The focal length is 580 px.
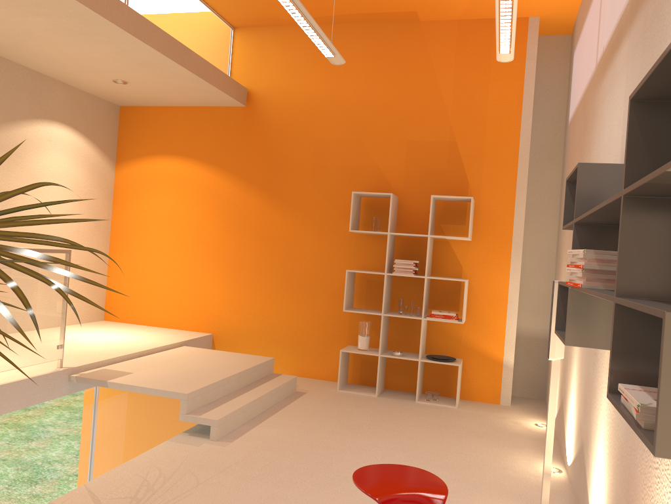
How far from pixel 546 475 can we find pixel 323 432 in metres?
1.74

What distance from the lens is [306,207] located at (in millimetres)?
6353

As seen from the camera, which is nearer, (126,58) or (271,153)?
(126,58)

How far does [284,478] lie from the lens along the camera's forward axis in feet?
11.5

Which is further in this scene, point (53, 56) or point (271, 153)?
point (271, 153)

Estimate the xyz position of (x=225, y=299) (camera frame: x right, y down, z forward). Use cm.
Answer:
(-125, 54, 659)

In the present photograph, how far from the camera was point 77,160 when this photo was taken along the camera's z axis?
6.41 metres

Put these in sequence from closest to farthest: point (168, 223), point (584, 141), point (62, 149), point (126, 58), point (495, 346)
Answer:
point (584, 141), point (126, 58), point (495, 346), point (62, 149), point (168, 223)

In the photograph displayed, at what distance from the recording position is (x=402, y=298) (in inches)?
229

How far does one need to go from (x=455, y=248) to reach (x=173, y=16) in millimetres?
3543

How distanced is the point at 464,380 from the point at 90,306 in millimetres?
4317

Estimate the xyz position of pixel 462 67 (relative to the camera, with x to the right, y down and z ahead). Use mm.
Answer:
(1294, -1875, 5929)

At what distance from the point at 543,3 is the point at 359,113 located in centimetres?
204

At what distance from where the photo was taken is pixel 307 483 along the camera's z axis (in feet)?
11.4

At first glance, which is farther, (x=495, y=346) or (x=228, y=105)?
(x=228, y=105)

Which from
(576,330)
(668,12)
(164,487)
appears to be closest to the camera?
(668,12)

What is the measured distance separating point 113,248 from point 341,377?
325 centimetres

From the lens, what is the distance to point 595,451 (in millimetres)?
2998

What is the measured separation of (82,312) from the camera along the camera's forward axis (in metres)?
6.66

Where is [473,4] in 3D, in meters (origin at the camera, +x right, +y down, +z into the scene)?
(1.33, -2.37, 5.59)

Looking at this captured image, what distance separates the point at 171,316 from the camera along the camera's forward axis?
678 cm

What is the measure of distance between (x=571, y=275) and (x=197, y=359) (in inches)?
151

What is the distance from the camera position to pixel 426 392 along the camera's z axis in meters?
5.69
